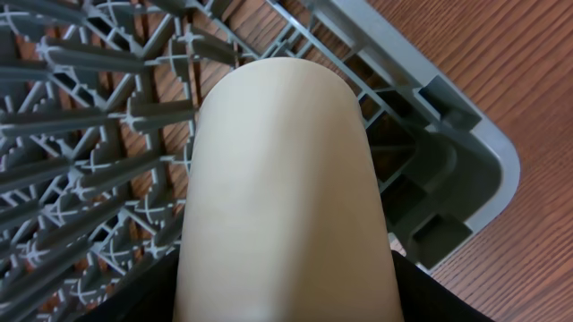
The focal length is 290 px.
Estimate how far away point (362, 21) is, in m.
0.12
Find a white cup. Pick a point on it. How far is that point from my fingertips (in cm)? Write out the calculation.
Where the fingertips would meet: at (283, 266), depth ~ 9.5 cm
White cup: at (282, 179), depth ~ 7.1 cm
Ahead = object depth - fingertip depth = 7.1 - 9.5 = -2.4 cm
Right of the fingertips ~ 0.0 cm
Down from the fingertips ~ -3.0 cm
Total distance = sqrt(ahead**2 + right**2 + down**2) = sqrt((-2.4)**2 + 0.0**2 + (-3.0)**2) = 3.8 cm
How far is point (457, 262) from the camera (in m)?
0.26
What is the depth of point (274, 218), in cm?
6.7
